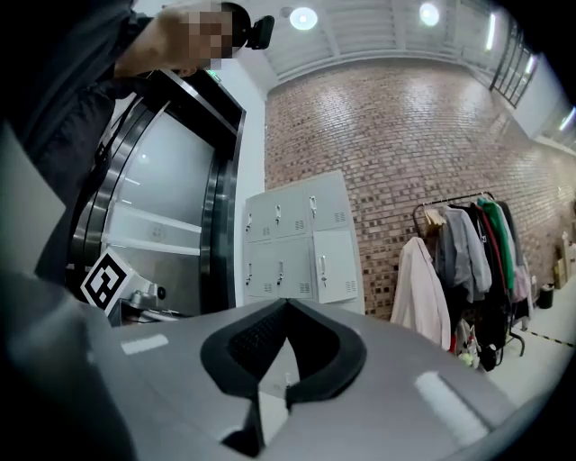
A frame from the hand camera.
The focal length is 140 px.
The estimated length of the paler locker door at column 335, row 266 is 41.7cm.
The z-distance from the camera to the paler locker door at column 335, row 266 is 76.4cm.
